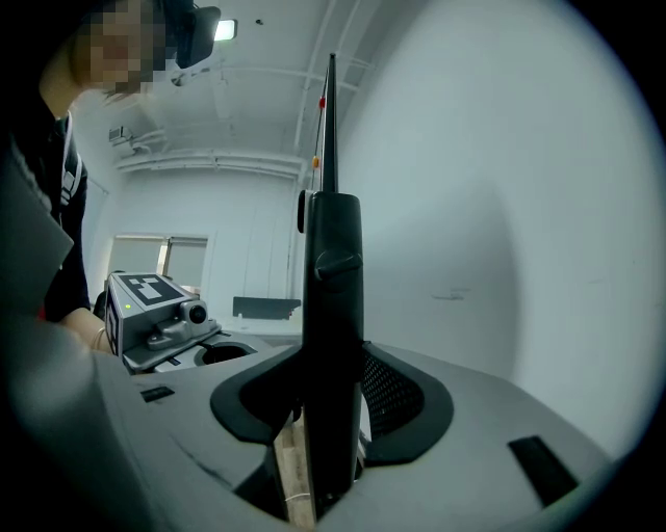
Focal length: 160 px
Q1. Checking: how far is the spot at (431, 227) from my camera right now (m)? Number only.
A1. 0.51

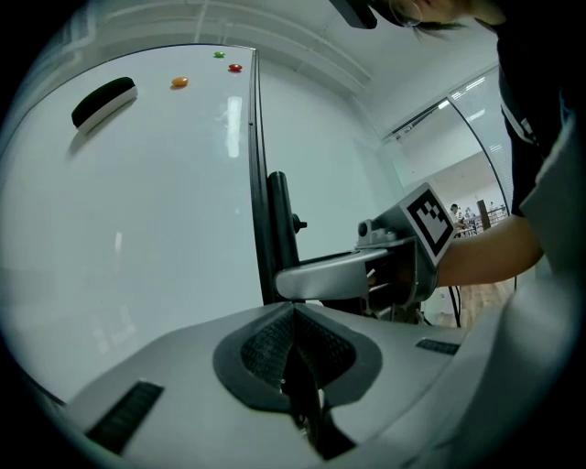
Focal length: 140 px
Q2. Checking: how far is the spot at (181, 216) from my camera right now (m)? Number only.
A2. 0.41

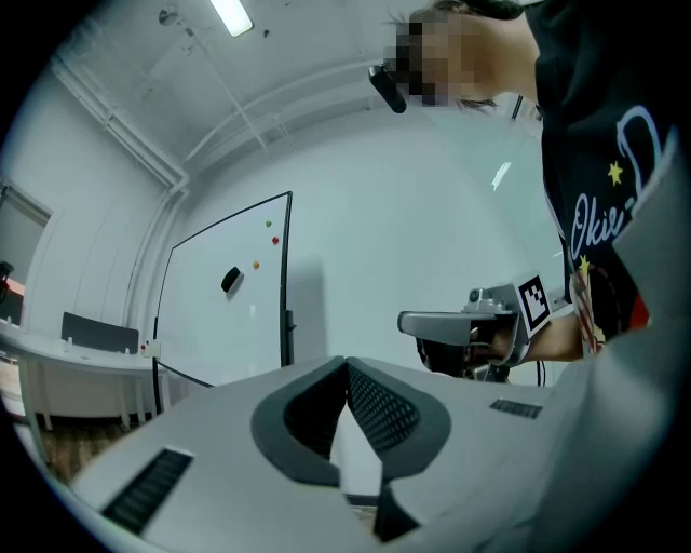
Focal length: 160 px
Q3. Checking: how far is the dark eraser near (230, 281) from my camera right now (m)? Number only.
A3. 0.59

